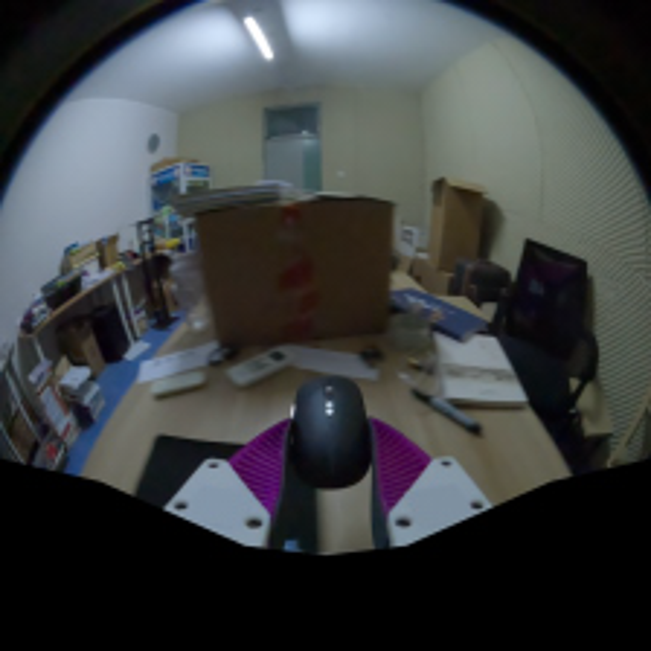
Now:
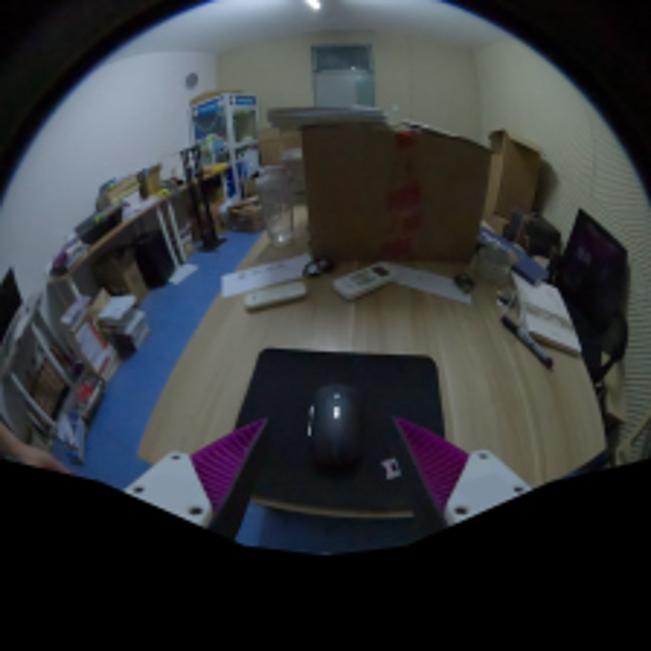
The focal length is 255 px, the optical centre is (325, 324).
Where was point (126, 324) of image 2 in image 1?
[83, 394]
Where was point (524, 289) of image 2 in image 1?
[448, 349]
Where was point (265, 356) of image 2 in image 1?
[160, 442]
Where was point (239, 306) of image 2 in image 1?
[148, 393]
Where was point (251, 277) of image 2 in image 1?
[164, 364]
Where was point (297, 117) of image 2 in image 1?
[194, 203]
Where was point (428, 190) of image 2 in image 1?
[322, 264]
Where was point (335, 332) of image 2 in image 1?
[221, 422]
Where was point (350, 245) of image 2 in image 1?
[251, 330]
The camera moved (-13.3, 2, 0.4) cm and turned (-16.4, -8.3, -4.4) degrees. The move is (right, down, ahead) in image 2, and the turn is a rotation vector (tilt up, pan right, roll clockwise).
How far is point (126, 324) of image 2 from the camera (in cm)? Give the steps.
In image 1: (83, 394)
Lens distortion: too large to triangulate
Depth by eye ≈ 121.8 cm
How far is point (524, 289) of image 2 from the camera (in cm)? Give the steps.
In image 1: (448, 349)
Lens distortion: too large to triangulate
Depth by eye ≈ 45.5 cm
